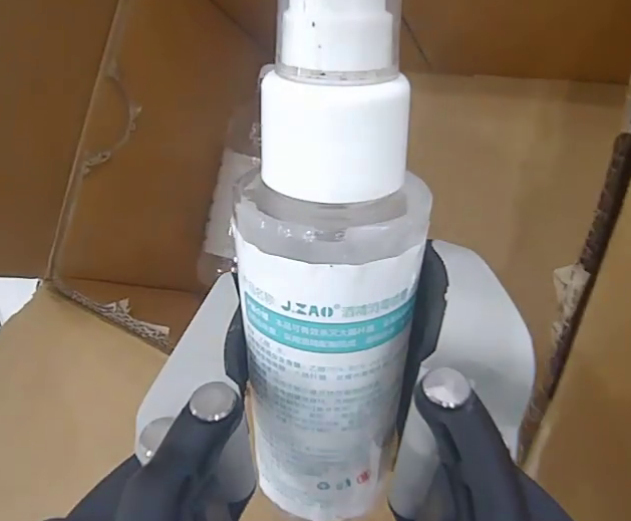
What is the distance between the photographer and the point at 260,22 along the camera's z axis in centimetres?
36.2

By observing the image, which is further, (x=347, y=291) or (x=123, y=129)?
(x=123, y=129)

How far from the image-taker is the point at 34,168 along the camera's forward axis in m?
0.282

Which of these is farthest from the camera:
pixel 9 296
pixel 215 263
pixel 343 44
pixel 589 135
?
pixel 9 296

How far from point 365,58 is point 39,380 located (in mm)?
263

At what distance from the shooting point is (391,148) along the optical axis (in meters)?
0.086

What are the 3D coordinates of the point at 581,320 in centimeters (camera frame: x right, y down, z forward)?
(9.4, 2.1, 16.4)

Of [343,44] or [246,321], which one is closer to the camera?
[343,44]

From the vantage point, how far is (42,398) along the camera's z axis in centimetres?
25.6

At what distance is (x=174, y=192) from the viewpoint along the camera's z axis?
374mm

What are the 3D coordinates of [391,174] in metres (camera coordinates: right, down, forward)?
(0.014, -0.016, 0.088)

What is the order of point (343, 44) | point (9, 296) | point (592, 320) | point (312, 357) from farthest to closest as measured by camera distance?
1. point (9, 296)
2. point (592, 320)
3. point (312, 357)
4. point (343, 44)

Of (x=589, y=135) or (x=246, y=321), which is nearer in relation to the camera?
(x=246, y=321)

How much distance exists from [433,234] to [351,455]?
251 millimetres

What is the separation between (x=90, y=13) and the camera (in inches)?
11.15

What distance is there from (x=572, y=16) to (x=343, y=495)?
0.852ft

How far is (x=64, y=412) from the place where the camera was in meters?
0.247

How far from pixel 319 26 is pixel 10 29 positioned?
24.8 cm

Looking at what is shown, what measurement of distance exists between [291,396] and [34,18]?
263 millimetres

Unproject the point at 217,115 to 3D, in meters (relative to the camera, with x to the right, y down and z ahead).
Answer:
(-0.079, -0.115, 0.387)

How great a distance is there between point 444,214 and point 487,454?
0.281 metres

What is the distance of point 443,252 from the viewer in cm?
11.5

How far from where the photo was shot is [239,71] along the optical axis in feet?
1.287
